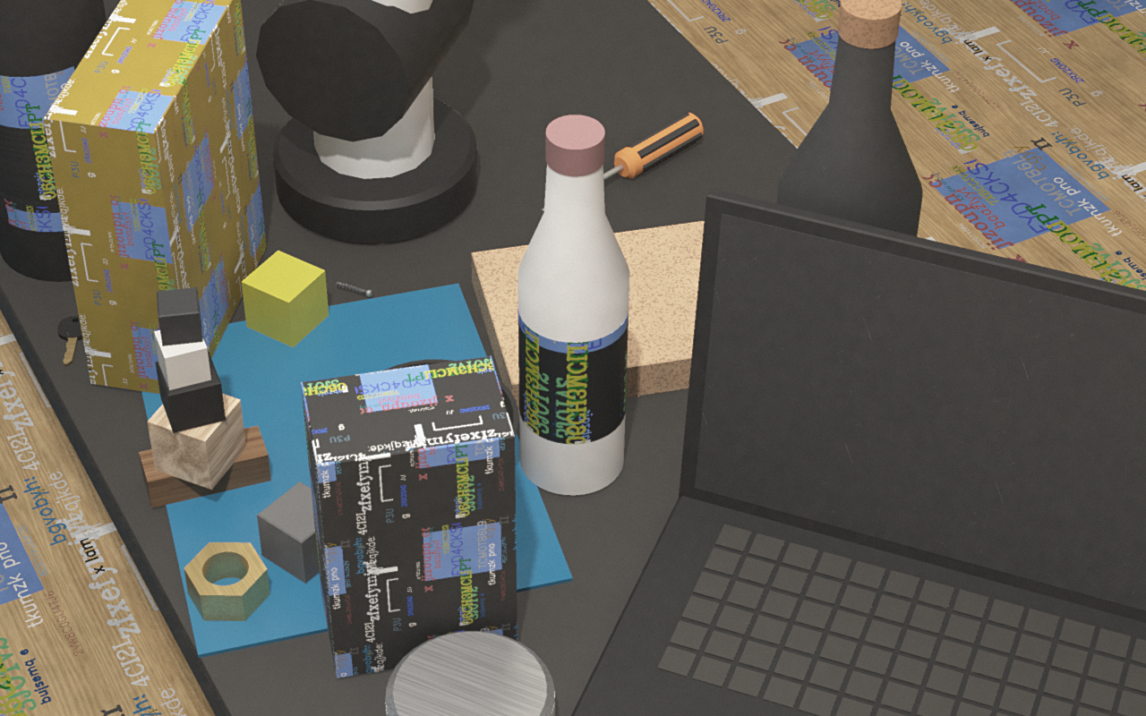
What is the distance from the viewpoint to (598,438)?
4.151ft

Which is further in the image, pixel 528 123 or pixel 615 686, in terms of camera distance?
pixel 528 123

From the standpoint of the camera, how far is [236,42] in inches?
52.52

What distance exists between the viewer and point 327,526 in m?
1.11

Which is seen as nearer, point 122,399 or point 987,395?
point 987,395

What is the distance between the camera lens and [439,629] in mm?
1179

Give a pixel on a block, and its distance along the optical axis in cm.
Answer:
[290, 532], 122.0 cm

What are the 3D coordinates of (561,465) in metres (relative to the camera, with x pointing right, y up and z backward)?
(-0.006, -0.060, -1.275)

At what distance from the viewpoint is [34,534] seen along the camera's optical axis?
7.017ft

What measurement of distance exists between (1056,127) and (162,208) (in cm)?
160.3

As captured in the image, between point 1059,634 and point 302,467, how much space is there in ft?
1.42

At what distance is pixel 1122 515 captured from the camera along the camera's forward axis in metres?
1.18

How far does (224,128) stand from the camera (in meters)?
1.33

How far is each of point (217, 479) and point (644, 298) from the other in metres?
0.29

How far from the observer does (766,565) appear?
1.24 meters

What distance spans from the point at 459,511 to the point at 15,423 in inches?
48.43

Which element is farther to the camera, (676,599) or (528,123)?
(528,123)

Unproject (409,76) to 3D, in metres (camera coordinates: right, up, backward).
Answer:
(-0.098, 0.169, -1.373)
